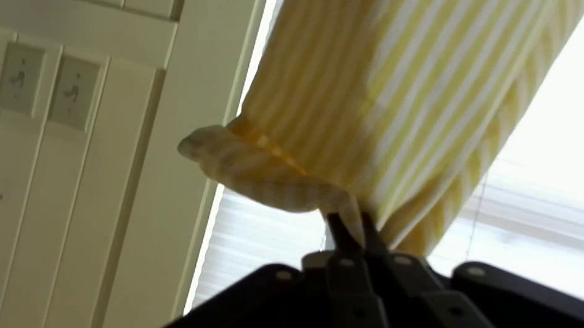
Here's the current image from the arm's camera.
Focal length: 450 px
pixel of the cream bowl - No cream bowl in view.
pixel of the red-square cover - Red-square cover not found.
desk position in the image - Not in the image.
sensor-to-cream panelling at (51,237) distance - 30.1in.
